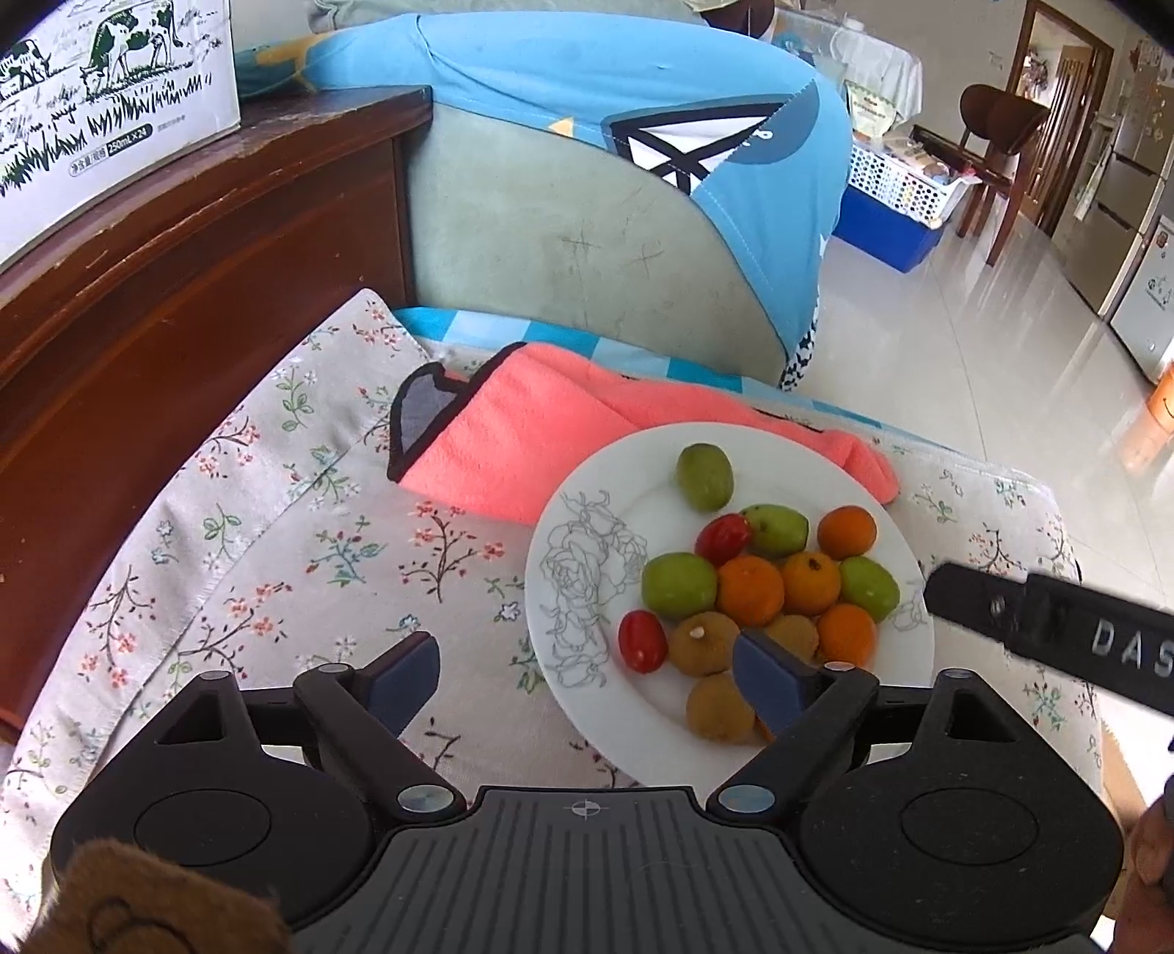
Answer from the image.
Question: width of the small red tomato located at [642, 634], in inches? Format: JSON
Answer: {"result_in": 0.8}

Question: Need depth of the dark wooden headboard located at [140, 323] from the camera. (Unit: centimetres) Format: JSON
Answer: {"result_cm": 18.8}

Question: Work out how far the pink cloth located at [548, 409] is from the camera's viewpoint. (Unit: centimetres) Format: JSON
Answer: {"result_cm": 29.4}

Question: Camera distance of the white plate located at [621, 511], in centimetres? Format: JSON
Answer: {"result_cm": 26.8}

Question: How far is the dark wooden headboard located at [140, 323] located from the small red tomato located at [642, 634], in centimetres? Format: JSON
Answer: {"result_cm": 27.9}

